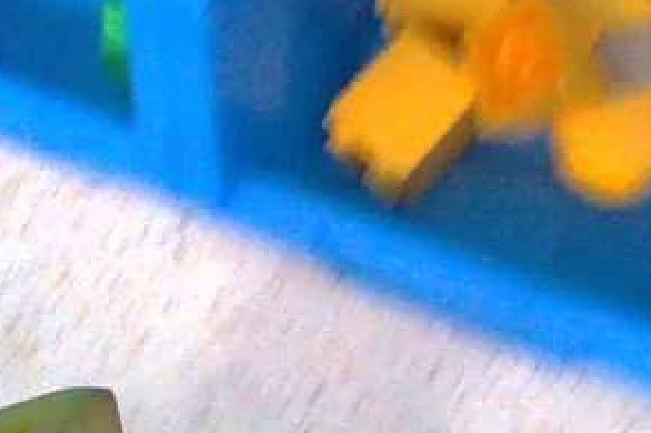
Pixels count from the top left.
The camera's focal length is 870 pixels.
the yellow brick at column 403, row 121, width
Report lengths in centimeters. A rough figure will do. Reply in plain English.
roughly 4 cm

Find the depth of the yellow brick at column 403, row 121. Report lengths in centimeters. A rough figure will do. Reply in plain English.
Its depth is about 26 cm.

